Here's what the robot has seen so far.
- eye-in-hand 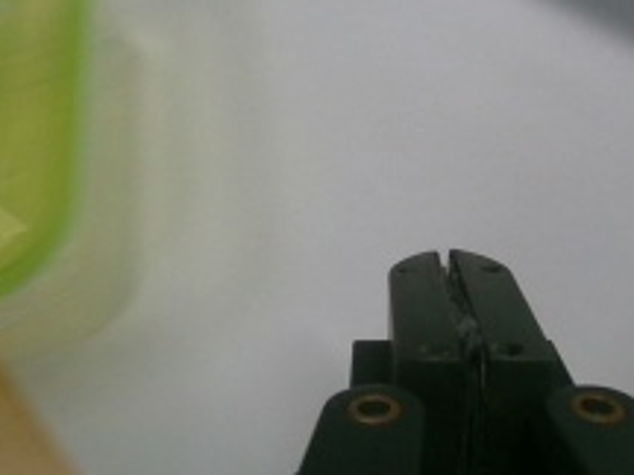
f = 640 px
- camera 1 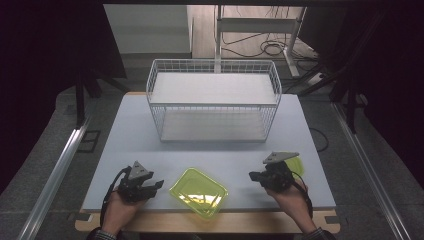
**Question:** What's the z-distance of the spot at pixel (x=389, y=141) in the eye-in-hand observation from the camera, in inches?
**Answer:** 7.9 inches

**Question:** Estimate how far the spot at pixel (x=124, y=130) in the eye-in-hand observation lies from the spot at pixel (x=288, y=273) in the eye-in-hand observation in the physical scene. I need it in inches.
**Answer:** 3.6 inches

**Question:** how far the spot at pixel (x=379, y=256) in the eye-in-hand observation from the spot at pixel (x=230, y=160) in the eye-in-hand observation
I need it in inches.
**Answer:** 2.5 inches

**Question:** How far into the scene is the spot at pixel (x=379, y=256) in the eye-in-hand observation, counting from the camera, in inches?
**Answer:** 7.2 inches

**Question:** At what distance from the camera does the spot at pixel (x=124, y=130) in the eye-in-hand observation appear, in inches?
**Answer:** 9.3 inches

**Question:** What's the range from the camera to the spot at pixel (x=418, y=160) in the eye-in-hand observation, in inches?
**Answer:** 7.7 inches

